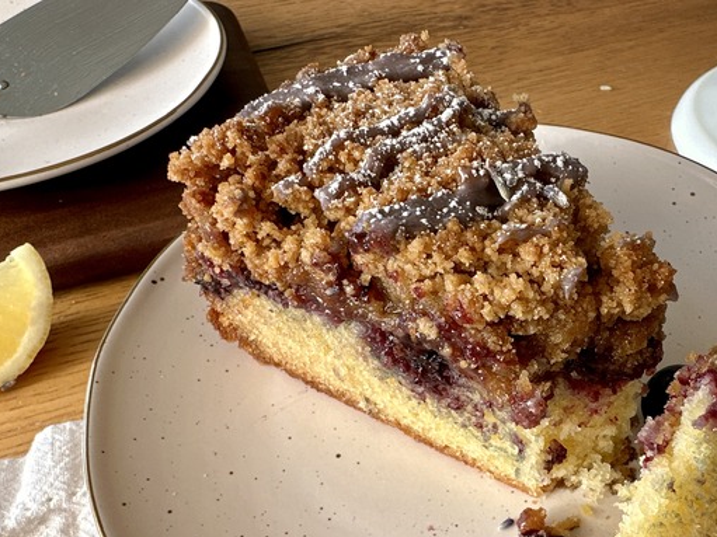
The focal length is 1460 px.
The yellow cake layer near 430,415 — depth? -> About 0.300 meters
